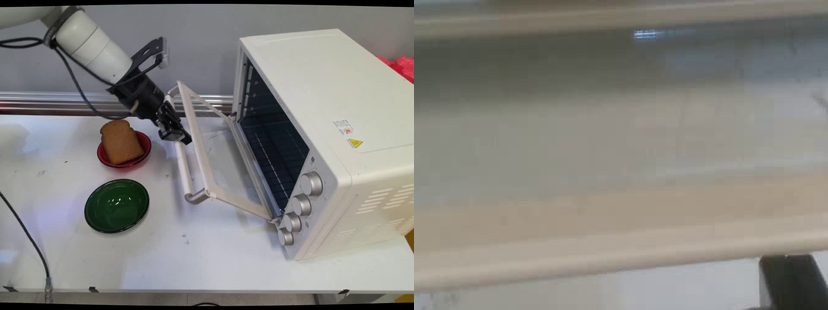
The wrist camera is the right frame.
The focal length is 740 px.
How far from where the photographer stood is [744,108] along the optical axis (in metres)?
0.415

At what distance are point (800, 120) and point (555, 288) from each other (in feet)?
0.535

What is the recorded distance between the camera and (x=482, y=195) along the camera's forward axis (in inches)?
15.59

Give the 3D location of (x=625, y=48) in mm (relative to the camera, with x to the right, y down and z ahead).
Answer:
(3, -62, 431)

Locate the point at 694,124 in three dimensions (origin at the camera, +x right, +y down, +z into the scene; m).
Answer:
(0.041, -0.017, 0.411)

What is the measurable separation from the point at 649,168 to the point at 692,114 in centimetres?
4.1

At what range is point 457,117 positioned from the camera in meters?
0.414

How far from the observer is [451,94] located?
41.9 cm

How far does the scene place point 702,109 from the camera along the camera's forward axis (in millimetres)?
414

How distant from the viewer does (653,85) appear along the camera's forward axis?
1.381 ft

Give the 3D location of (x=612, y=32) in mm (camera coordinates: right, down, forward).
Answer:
(-5, -71, 434)

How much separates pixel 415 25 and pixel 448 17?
0.054ft

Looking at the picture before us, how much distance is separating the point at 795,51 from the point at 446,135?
0.666 ft

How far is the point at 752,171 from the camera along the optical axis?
40.0 cm

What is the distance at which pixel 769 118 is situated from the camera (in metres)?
0.413

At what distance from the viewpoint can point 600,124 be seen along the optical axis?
41.1 centimetres

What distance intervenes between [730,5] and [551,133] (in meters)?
0.120

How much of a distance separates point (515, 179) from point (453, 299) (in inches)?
2.73
